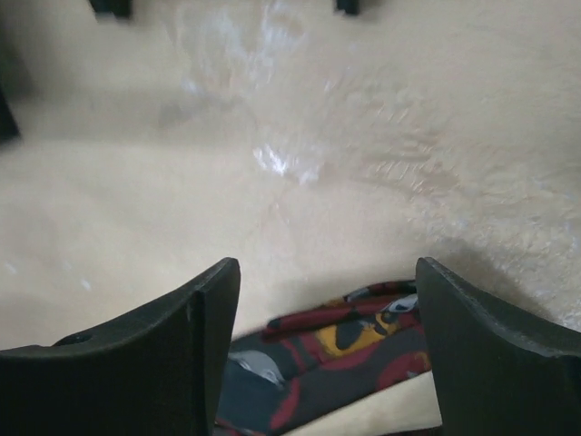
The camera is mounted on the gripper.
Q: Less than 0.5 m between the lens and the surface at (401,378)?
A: Yes
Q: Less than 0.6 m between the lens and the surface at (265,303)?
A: Yes
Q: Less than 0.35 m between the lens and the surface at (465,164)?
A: Yes
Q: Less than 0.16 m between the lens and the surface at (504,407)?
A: Yes
